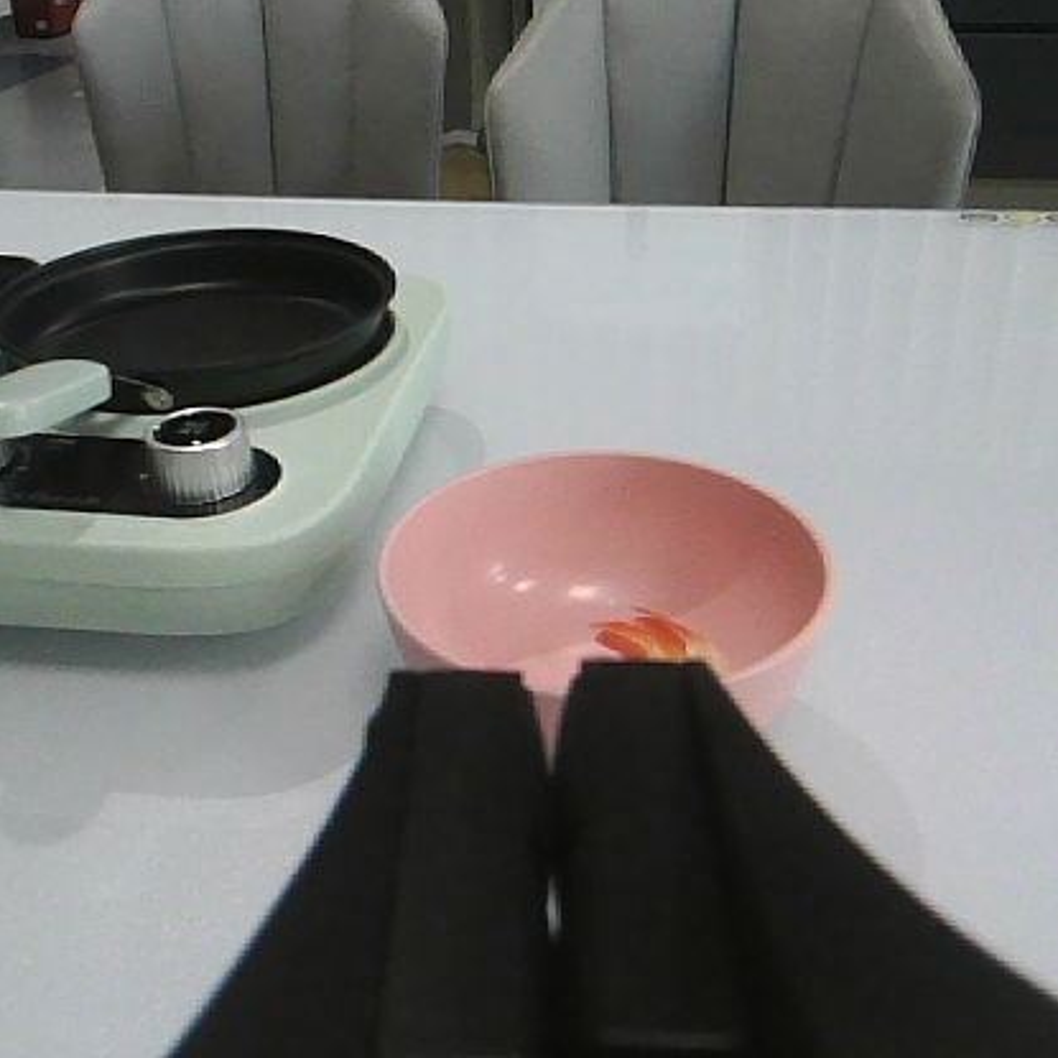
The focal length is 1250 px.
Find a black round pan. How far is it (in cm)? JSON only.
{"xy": [207, 317], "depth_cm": 55.7}
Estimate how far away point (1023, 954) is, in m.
0.310
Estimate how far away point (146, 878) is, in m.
0.337
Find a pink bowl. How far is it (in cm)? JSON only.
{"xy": [531, 549], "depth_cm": 42.1}
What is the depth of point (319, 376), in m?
0.471
